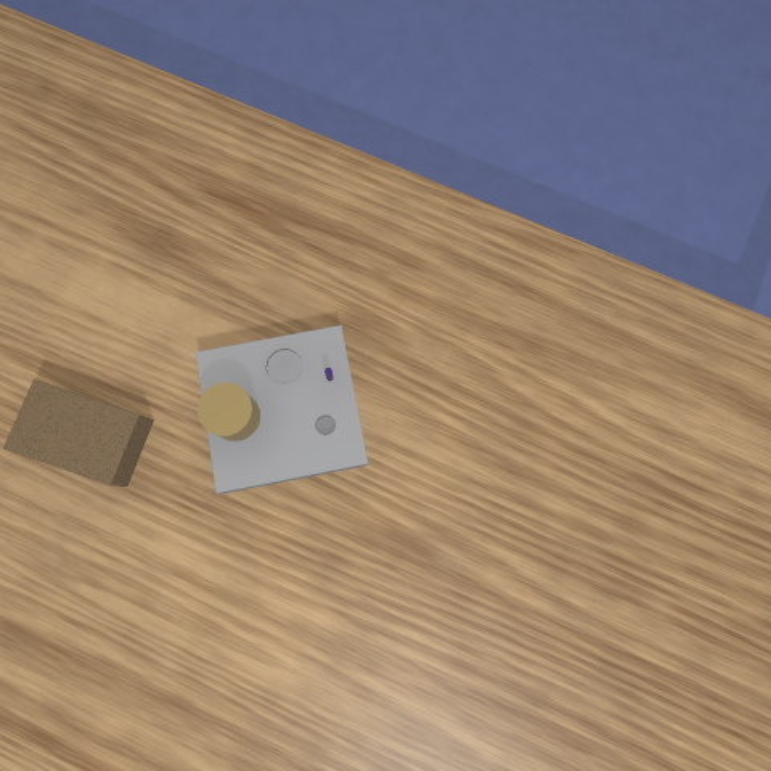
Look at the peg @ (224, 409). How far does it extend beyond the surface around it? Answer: around 5 cm
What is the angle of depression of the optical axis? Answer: around 79 deg
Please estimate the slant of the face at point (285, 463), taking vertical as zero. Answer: around 90 deg
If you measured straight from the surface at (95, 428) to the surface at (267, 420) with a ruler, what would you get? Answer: around 16 cm
